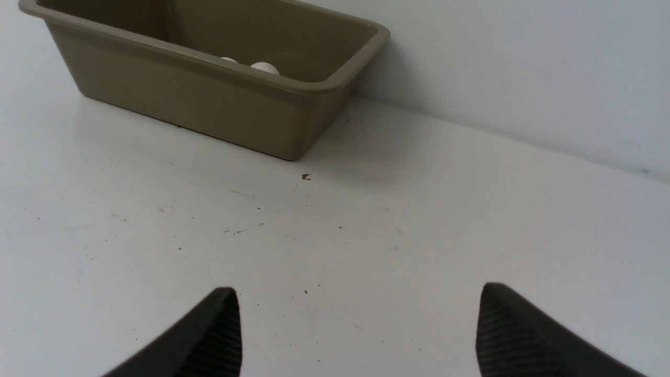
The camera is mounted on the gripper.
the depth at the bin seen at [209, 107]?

About 426 millimeters from the camera.

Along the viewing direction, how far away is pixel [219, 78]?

396 millimeters from the camera.

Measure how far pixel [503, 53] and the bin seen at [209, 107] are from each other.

My estimate is 325 millimeters.

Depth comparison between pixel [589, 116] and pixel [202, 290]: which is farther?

My answer is pixel [589, 116].

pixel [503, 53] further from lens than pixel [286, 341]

yes

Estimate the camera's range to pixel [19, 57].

Around 525 millimeters.

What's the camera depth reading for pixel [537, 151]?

Its depth is about 537 millimeters.

